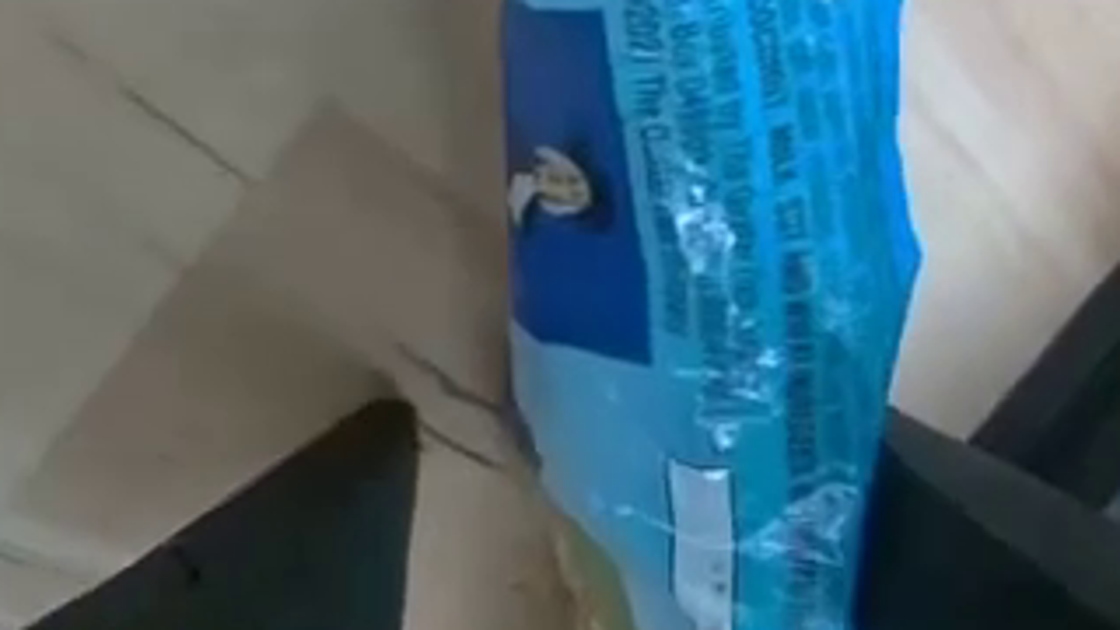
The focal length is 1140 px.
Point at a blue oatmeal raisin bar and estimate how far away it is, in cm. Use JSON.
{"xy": [708, 243], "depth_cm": 7.9}
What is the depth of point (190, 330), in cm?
9.4
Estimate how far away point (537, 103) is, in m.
0.078
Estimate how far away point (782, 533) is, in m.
0.092
